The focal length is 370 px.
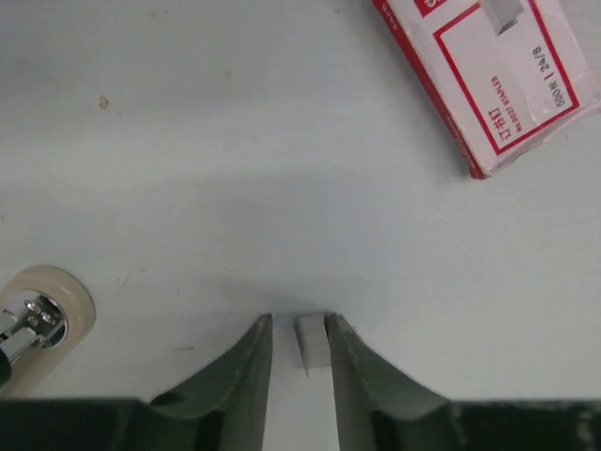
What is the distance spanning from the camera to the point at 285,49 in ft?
0.363

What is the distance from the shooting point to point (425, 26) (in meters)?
0.104

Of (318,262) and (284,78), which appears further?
(318,262)

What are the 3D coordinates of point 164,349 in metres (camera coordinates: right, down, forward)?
(-0.062, 0.054, 0.162)

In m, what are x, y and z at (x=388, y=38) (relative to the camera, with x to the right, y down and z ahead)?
(0.025, -0.056, 0.108)

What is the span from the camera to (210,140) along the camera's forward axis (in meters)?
0.123

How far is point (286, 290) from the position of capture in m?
0.145

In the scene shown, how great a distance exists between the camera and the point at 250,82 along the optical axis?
115 millimetres

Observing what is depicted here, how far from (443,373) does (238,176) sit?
11.8 centimetres

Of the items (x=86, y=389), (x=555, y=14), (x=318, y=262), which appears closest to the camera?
(x=555, y=14)

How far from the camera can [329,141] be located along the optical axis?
0.396 feet

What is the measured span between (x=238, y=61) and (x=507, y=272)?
0.120 m

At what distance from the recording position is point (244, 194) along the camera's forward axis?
0.130 meters

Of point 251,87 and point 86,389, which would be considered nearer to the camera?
point 251,87

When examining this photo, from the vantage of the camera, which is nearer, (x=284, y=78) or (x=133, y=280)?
(x=284, y=78)

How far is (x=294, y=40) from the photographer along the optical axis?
11.0cm

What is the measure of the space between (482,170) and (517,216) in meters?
0.024

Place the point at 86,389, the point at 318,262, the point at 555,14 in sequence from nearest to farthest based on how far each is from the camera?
the point at 555,14
the point at 318,262
the point at 86,389

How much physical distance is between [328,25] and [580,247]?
11.6cm

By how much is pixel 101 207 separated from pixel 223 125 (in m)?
0.058

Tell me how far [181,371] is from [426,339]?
109 millimetres

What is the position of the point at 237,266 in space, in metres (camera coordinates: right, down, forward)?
(-0.026, 0.015, 0.142)

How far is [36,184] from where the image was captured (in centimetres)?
13.5
